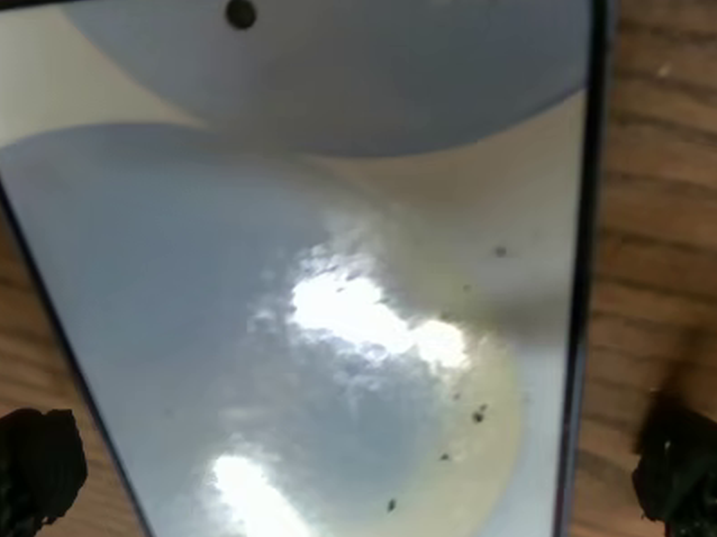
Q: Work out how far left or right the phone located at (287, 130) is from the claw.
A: Left by 0.5 centimeters.
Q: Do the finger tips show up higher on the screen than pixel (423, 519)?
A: Yes.
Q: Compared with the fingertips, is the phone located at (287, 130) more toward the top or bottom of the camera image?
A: Top.
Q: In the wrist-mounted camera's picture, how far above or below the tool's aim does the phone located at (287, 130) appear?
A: Up by 5.1 centimeters.
